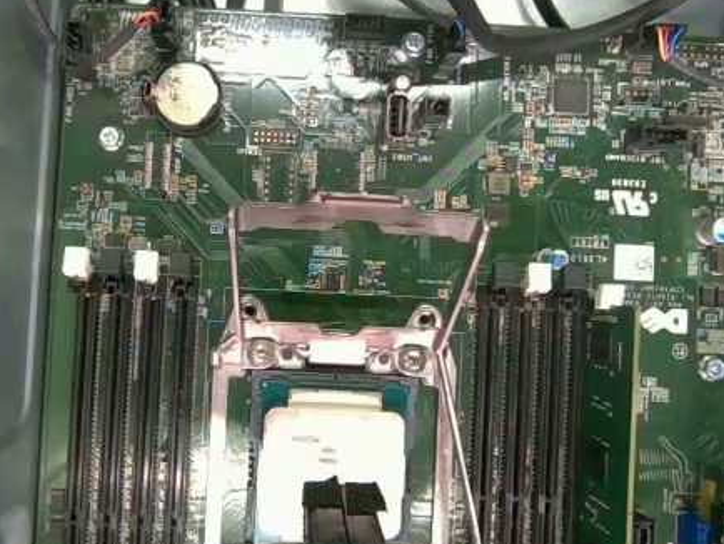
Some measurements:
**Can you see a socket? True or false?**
True.

